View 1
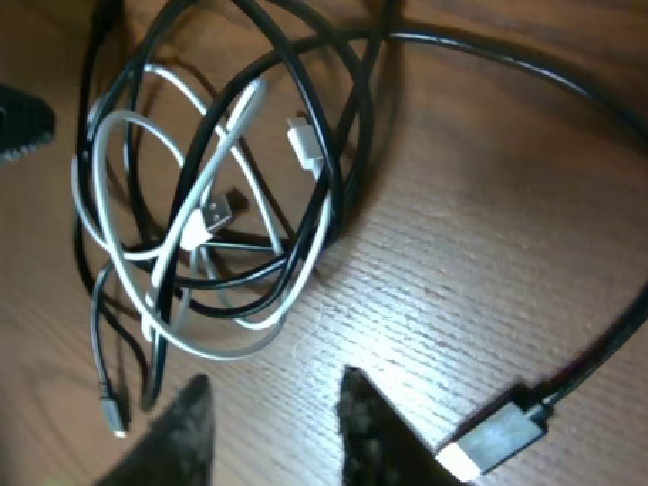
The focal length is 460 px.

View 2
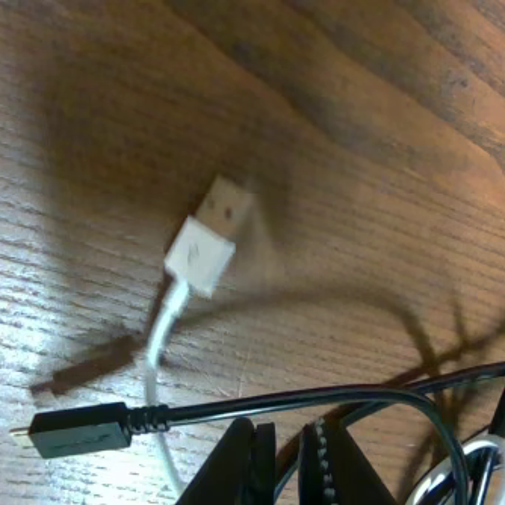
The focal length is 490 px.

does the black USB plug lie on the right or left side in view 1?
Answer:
right
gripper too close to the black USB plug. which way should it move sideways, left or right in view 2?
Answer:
right
